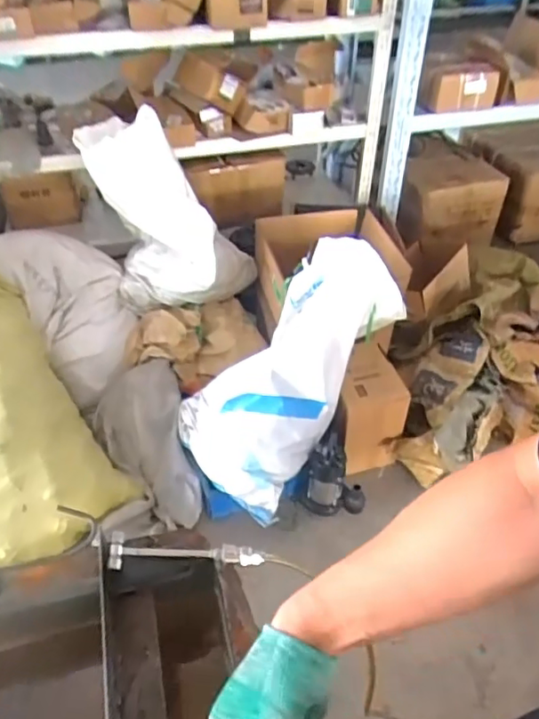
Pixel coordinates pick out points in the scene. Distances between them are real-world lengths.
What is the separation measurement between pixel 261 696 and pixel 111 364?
1.382m

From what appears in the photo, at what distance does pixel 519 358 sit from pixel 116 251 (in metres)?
1.429

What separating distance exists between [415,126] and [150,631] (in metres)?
1.933

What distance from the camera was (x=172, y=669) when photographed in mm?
743

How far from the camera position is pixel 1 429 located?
4.303 ft

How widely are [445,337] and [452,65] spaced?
0.988 metres

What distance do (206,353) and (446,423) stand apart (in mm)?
734

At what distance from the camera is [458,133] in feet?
7.646

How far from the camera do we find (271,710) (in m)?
0.425

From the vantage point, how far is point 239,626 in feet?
1.932

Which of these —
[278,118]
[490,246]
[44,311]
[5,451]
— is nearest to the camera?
[5,451]

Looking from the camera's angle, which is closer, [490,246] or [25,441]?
[25,441]

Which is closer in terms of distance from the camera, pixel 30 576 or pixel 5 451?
pixel 30 576

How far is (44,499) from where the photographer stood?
1.297m

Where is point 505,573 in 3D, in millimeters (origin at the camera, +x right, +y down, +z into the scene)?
(173, 157, 415)

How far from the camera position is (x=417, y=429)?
1.626 metres

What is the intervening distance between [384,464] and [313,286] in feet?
1.877

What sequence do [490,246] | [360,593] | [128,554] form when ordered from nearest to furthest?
[360,593] < [128,554] < [490,246]

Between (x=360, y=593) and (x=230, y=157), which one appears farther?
(x=230, y=157)

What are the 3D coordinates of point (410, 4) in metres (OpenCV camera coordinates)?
(0.395, -0.993, 1.586)

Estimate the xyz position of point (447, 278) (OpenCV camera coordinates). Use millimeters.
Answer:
(544, -248, 1726)

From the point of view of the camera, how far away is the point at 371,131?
202.3 cm

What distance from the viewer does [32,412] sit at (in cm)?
138.7
